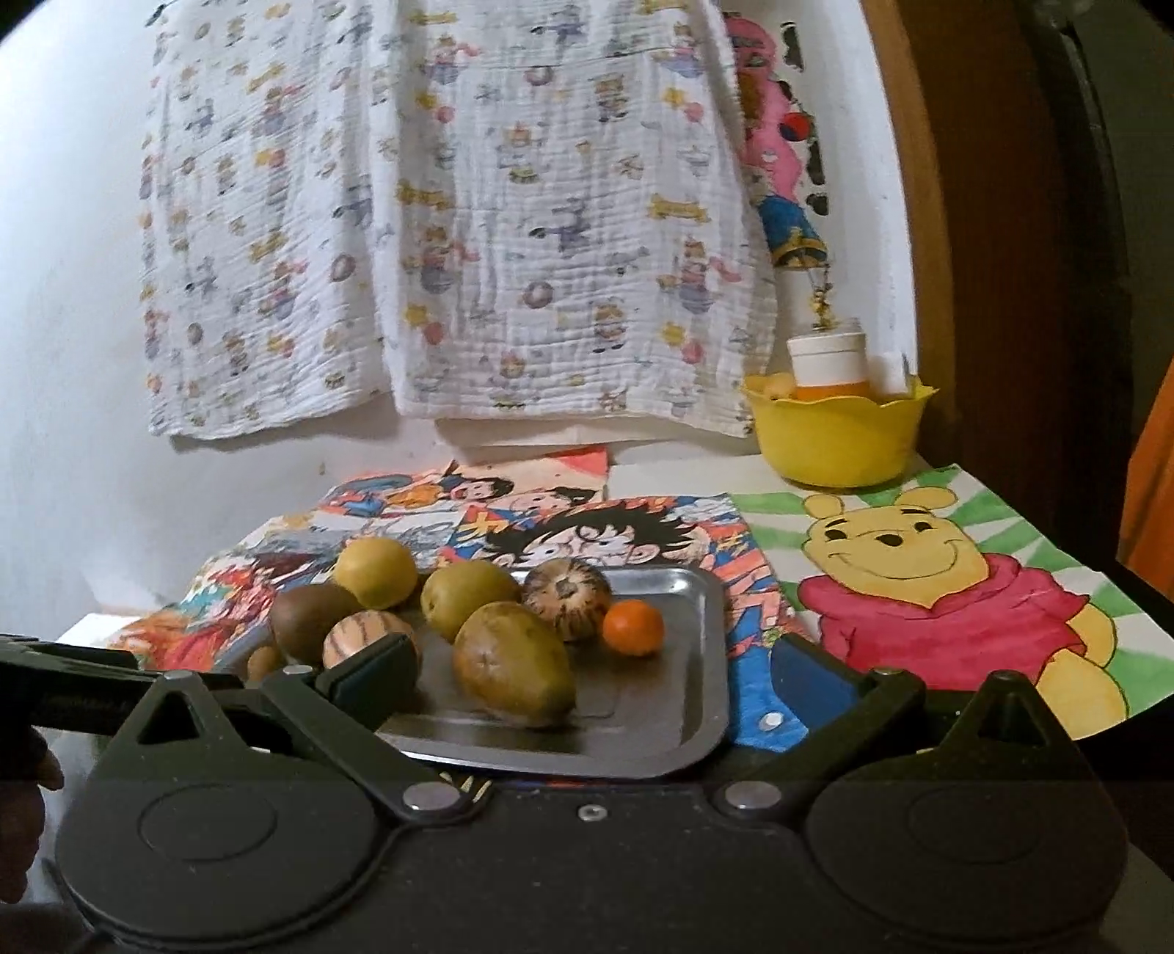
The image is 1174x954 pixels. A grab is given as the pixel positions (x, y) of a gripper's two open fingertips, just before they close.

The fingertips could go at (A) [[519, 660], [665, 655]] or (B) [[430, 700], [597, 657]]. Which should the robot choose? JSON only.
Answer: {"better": "B", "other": "finger_hits_object"}

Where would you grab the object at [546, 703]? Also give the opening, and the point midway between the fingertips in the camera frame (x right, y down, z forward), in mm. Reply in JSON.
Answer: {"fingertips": [[440, 685], [586, 667]], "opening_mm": 71, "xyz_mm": [-38, 81, 248]}

